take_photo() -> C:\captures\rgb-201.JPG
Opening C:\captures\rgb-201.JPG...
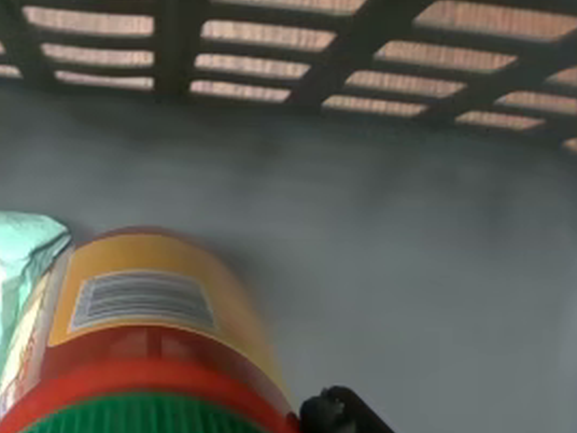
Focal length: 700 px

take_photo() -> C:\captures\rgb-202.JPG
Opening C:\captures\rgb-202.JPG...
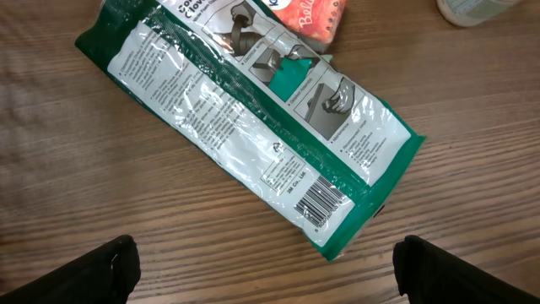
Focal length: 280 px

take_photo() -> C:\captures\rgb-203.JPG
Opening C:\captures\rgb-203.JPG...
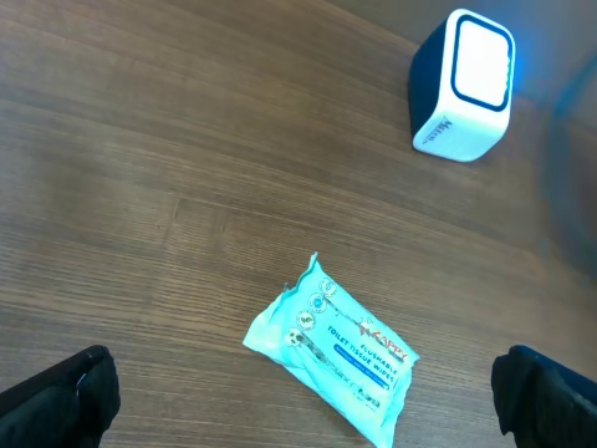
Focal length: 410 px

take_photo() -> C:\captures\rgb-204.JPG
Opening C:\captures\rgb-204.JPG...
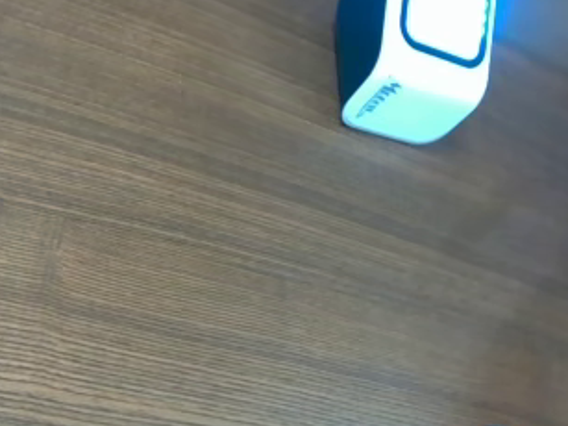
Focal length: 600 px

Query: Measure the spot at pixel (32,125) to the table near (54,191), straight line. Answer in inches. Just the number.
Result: 1.6
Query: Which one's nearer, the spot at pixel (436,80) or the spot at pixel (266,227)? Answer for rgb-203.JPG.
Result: spot at pixel (266,227)
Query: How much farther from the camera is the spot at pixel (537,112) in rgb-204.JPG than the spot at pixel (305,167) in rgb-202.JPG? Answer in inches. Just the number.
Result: 13.6
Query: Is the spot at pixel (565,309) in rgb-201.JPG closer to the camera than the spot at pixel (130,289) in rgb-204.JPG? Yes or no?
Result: Yes
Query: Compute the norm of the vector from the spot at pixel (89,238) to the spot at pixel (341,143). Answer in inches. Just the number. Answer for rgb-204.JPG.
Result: 7.7
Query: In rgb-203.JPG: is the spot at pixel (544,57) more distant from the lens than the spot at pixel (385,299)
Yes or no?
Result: Yes
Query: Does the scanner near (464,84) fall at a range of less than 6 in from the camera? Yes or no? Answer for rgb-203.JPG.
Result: No
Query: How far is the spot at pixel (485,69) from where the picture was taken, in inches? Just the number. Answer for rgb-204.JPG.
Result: 17.0
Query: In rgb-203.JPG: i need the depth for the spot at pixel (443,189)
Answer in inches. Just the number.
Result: 16.3
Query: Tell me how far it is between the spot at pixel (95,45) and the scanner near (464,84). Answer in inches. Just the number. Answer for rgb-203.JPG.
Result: 12.9
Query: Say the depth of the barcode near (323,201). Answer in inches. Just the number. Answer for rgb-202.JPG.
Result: 9.1
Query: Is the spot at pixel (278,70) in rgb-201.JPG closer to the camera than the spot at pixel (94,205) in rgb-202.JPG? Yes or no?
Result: Yes
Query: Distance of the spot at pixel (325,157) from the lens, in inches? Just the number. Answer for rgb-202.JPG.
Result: 8.9
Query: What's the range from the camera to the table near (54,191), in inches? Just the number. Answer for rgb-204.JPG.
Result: 11.9
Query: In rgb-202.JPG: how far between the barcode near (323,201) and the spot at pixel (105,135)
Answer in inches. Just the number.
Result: 7.9
